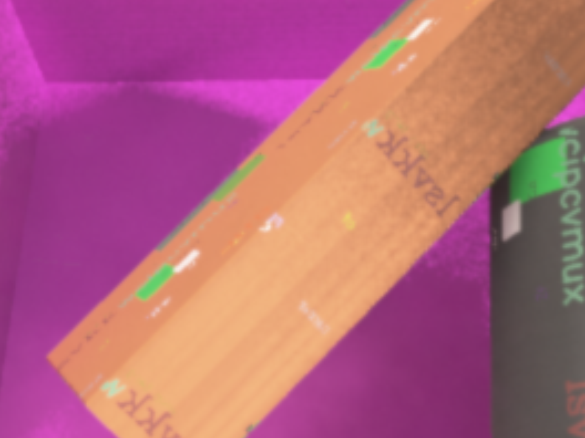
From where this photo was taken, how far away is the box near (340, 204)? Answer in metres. 0.402m.
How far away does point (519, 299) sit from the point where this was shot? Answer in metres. 0.406m.
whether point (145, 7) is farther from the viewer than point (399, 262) Yes
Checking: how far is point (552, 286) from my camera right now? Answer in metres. Roughly 0.397m.
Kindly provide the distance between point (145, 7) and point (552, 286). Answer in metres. I'd say 0.221m.
